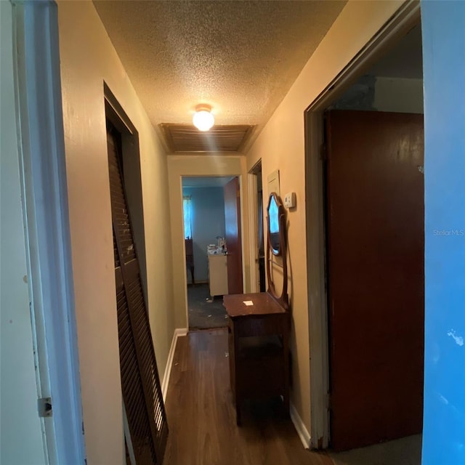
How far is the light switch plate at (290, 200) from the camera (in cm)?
164.2
